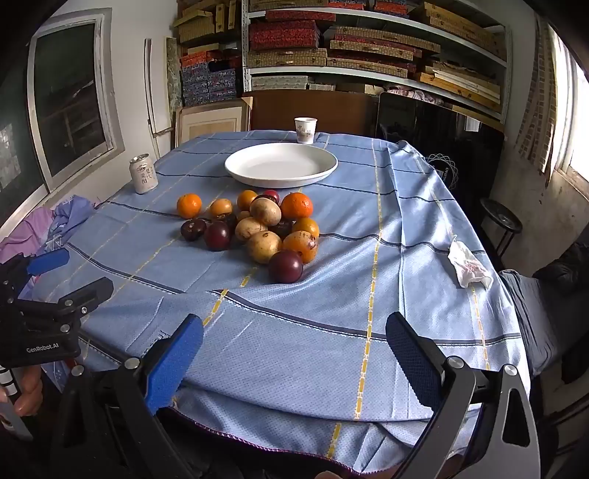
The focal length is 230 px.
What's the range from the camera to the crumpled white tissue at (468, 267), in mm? about 265 millimeters
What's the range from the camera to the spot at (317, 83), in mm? about 1244 millimeters
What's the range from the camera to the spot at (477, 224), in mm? about 1199 millimeters
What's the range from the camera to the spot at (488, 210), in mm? about 1023 millimeters
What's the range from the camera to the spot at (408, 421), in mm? about 141 millimeters
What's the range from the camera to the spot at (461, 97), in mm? about 951 millimeters
